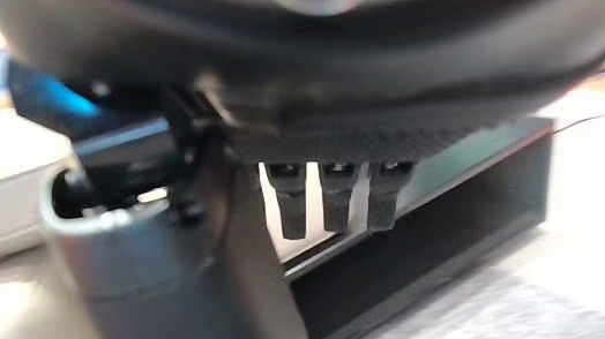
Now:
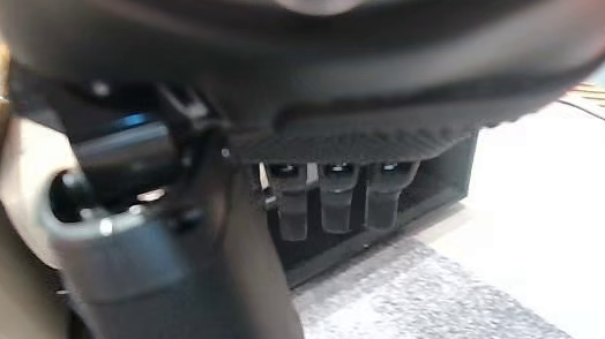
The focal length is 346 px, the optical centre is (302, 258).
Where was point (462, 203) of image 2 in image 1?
[543, 228]
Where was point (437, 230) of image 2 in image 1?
[520, 257]
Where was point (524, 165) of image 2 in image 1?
[601, 180]
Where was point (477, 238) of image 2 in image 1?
[566, 260]
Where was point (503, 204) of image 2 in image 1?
[588, 222]
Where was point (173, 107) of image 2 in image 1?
on the gripper
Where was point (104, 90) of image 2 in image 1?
on the gripper
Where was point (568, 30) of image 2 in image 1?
on the gripper
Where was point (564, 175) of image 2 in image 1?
out of view
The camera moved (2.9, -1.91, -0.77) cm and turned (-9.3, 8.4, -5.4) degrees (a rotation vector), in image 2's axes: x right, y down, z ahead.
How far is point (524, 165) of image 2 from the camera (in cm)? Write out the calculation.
In image 1: (601, 180)
Lens distortion: small
Without the rotation = (601, 180) rotated by (9.3, -8.4, 5.4) degrees = (540, 155)
Shift in x = 540 - 524 = 16 px
Pixels from centre = 540 - 302 = 238 px
Depth = (focal length · move right - pixels from centre · move ahead) / shift = (346 · 2.9 - 238 · (-0.77)) / 16 = (1003.4 - (-183.26)) / 16 = 1186.66 / 16 = 74.2 cm
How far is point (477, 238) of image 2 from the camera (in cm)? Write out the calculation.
In image 1: (566, 260)
Lens distortion: small
Without the rotation = (566, 260) rotated by (9.3, -8.4, 5.4) degrees = (496, 226)
Shift in x = 496 - 477 = 19 px
Pixels from centre = 496 - 302 = 194 px
Depth = (focal length · move right - pixels from centre · move ahead) / shift = (346 · 2.9 - 194 · (-0.77)) / 19 = (1003.4 - (-149.38)) / 19 = 1152.78 / 19 = 60.7 cm
